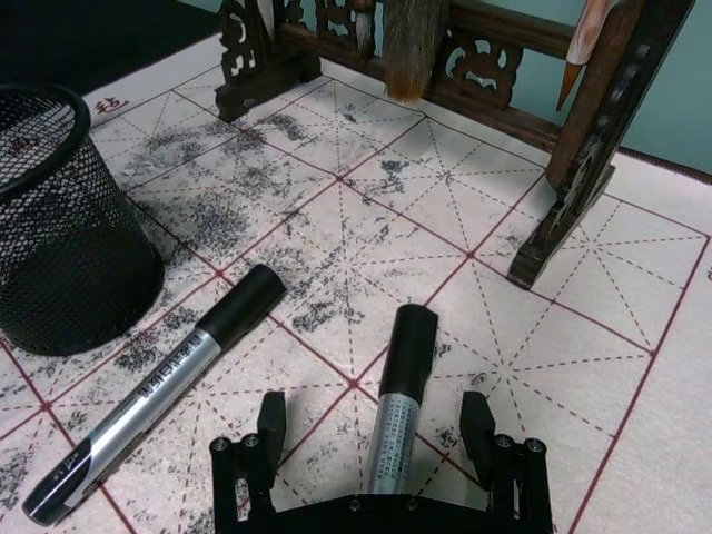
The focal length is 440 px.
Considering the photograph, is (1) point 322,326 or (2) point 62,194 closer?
(2) point 62,194

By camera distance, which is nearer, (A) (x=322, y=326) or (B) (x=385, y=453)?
(B) (x=385, y=453)

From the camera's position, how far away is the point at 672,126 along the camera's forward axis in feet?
0.93

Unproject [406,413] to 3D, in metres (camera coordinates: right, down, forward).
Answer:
(0.020, 0.059, 0.179)

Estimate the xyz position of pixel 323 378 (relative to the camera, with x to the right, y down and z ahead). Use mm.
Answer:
(-16, 52, 207)

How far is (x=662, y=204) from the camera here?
0.890ft

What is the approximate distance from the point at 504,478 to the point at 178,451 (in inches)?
5.32

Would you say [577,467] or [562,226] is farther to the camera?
[562,226]

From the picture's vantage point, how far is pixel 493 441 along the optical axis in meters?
0.14

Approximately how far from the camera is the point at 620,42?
0.18 meters

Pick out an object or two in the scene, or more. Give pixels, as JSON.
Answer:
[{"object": "water-based marker", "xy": [406, 356]}]

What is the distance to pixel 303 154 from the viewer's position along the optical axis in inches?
12.37

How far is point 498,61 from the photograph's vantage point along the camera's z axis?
227 millimetres

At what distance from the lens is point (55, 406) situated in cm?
20.0

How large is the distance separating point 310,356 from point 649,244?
20.4cm

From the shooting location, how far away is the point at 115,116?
0.35 m

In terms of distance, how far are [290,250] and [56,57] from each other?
0.36 meters

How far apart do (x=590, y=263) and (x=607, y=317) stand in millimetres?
36
